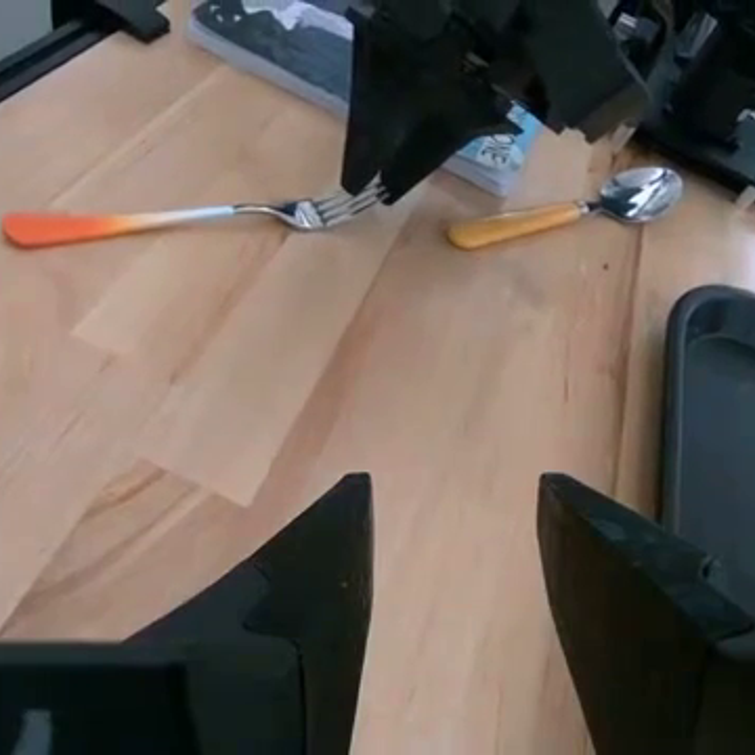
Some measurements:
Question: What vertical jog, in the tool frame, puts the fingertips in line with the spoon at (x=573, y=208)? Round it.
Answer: Up 1 cm.

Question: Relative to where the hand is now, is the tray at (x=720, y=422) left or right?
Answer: Right.

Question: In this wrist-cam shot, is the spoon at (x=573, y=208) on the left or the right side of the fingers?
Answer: Right.

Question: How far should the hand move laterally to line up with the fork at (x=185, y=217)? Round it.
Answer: Left 11 cm.

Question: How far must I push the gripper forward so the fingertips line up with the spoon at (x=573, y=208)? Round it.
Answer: ~32 cm.

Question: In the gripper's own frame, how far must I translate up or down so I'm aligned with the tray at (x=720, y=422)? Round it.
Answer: Down 9 cm.

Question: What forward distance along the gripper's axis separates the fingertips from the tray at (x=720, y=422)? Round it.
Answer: ~23 cm.

